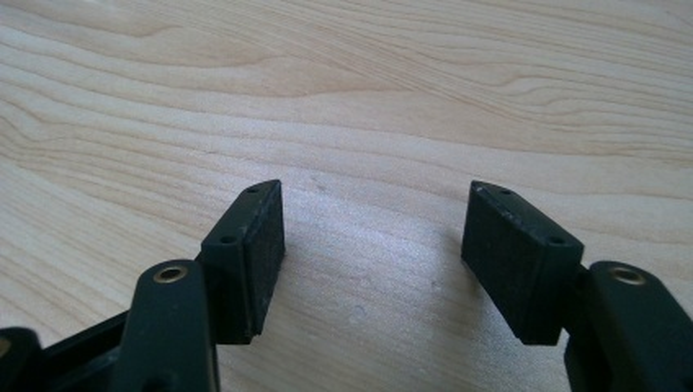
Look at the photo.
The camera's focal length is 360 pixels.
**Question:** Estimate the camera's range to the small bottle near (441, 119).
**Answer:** This image doesn't seem to have a small bottle in it.

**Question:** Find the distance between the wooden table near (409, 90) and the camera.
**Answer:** 0.146m

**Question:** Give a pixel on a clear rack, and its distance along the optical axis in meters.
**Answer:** I can't tell, because I don't see any clear rack.

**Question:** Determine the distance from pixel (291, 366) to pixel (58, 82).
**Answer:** 0.149m

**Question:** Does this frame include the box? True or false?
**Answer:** False

